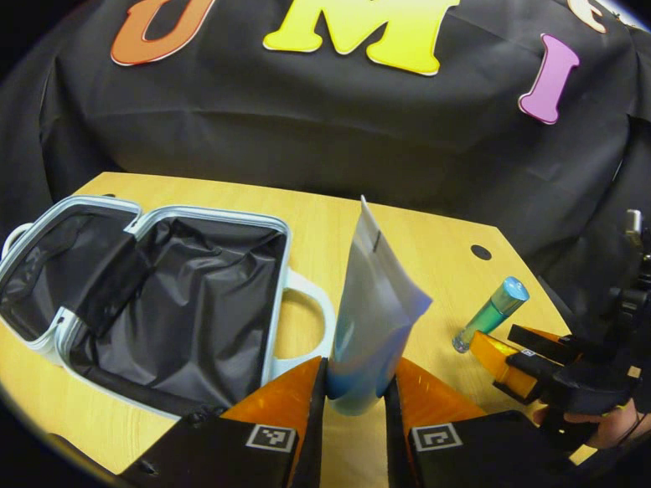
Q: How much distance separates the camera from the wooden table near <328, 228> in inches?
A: 20.5
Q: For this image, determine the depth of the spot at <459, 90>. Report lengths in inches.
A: 16.6
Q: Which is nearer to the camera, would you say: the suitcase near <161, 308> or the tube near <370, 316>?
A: tube
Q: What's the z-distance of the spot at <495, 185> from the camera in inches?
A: 22.1
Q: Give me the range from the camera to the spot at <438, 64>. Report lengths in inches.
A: 15.2
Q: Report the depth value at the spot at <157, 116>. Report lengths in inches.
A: 18.4
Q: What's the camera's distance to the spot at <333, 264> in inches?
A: 17.2
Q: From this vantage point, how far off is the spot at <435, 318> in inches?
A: 14.4
